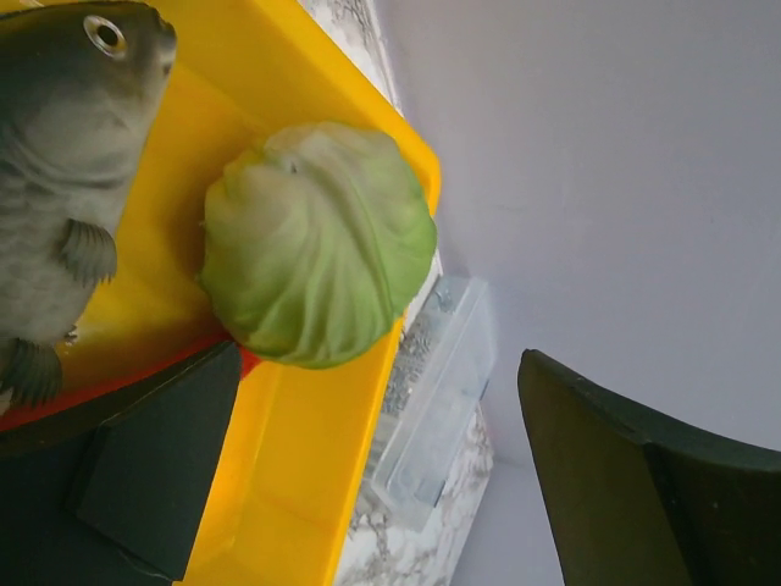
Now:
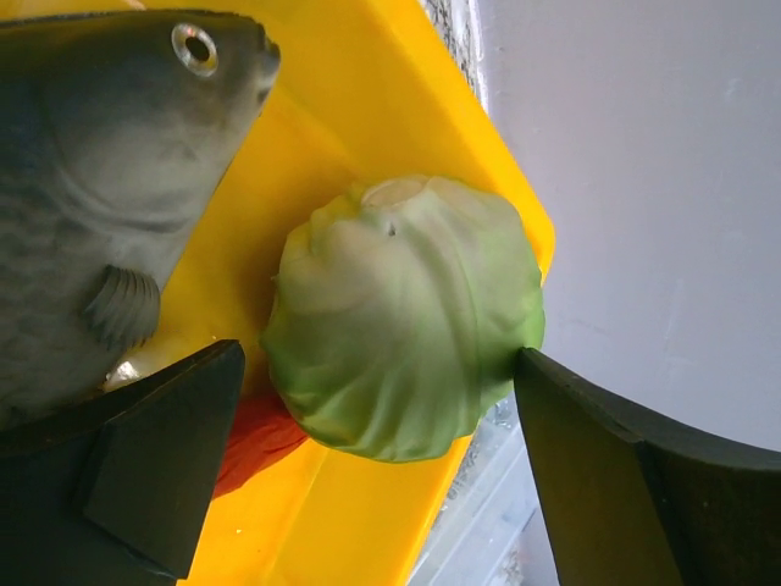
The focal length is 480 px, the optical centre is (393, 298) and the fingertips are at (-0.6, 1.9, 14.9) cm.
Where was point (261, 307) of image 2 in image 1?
[194, 252]
